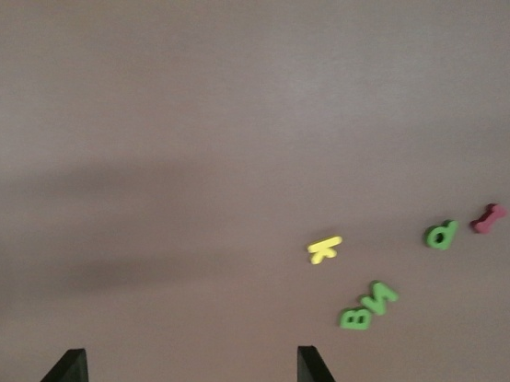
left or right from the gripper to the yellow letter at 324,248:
Right
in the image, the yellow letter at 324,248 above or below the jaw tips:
Above
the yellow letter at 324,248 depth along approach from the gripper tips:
21 cm
